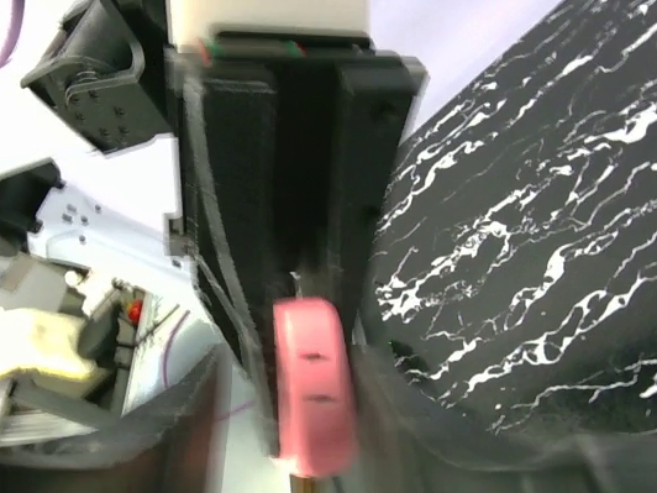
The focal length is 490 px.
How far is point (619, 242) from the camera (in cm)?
37.7
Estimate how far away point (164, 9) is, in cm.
21.7
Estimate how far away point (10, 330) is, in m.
2.114
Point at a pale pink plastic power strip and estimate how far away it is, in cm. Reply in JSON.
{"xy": [315, 387], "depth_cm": 14.1}
